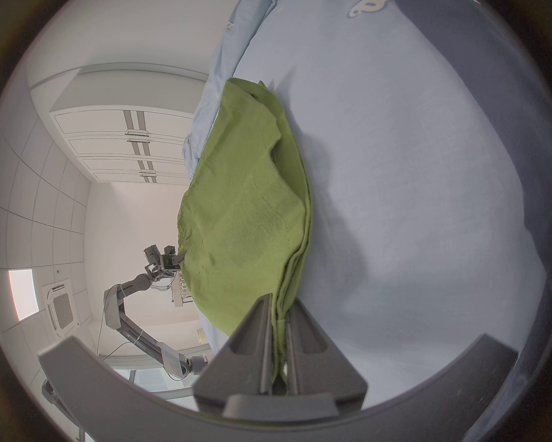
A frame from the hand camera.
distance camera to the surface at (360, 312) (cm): 6
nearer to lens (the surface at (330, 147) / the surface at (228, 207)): surface at (330, 147)
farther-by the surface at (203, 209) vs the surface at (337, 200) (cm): 16
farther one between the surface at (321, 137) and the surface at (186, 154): surface at (186, 154)
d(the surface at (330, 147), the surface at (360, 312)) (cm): 9
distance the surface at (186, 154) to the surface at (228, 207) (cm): 115
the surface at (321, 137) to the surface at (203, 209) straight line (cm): 21
